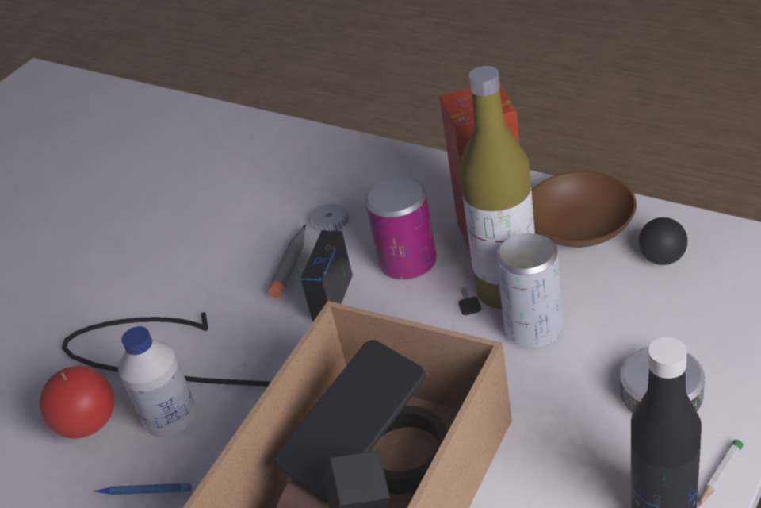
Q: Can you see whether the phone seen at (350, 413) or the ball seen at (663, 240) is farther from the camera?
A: the ball
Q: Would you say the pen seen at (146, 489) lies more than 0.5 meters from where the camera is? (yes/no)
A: yes
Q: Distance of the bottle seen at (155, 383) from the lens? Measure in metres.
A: approximately 1.14 meters
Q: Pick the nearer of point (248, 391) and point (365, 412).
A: point (365, 412)
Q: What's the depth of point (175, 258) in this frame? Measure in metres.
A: approximately 1.43 meters
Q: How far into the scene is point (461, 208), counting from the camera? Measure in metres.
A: approximately 1.32 meters
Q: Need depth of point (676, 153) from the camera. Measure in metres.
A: approximately 2.73 meters
